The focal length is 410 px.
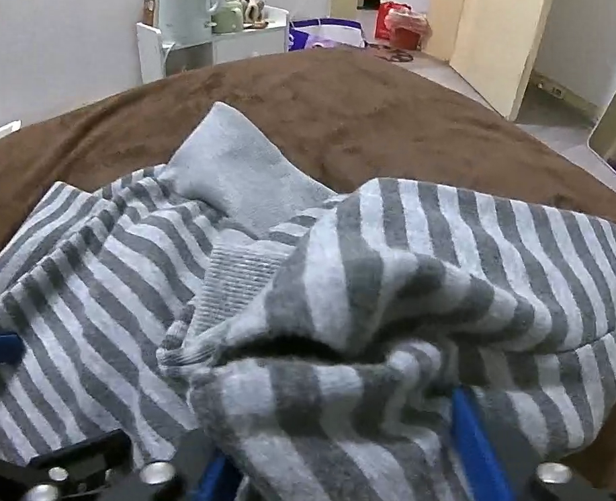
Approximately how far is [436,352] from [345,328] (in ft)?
0.095

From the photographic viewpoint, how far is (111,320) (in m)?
0.202

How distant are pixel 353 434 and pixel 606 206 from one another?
1.269 feet

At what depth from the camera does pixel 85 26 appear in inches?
39.65

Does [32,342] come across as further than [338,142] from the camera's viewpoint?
No

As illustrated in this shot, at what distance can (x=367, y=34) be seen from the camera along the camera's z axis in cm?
243.8

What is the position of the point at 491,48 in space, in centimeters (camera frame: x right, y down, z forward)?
(81.9, -96.3, 163.0)

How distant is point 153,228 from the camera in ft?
0.781

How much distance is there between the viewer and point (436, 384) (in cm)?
10.4

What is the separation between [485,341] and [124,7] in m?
1.383

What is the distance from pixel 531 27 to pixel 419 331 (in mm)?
1710

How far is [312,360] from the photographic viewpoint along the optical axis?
94 mm

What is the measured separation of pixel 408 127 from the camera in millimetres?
404

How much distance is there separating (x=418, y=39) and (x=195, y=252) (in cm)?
248.6

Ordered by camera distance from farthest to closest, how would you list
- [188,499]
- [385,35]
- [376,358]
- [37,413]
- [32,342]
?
[385,35] → [32,342] → [37,413] → [376,358] → [188,499]

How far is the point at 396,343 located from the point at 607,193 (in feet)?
1.291

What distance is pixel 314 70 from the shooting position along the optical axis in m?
0.501

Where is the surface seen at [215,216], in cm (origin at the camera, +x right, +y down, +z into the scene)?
(-5.6, -2.1, 24.6)

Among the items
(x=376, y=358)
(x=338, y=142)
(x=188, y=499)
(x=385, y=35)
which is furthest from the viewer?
(x=385, y=35)

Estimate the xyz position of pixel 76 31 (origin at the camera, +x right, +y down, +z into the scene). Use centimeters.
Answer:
(-72.8, -68.1, 99.9)

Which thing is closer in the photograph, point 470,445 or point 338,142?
point 470,445

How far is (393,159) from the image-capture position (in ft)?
1.177

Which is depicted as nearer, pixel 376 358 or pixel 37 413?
pixel 376 358
